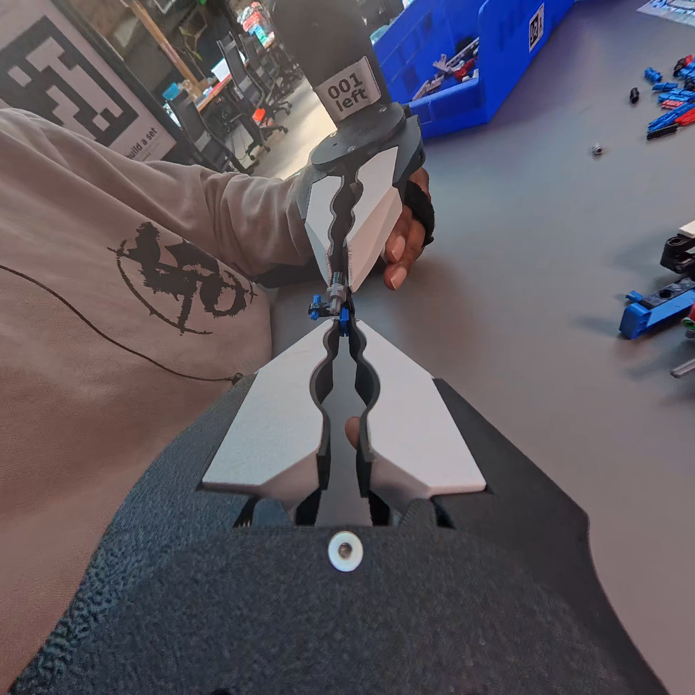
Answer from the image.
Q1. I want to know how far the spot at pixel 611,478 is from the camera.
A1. Looking through the camera, the spot at pixel 611,478 is about 13.8 centimeters away.

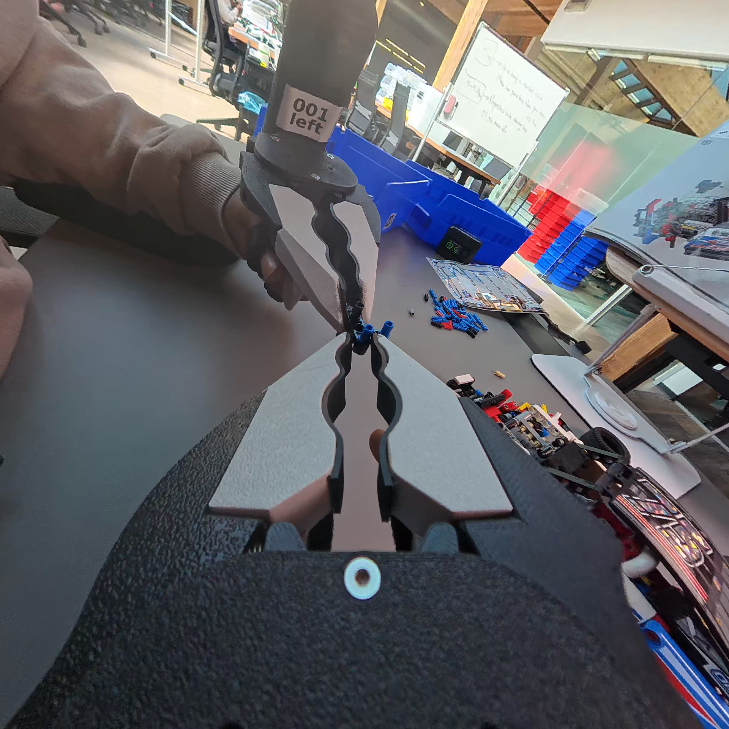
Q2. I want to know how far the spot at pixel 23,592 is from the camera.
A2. Looking through the camera, the spot at pixel 23,592 is about 11.3 centimeters away.

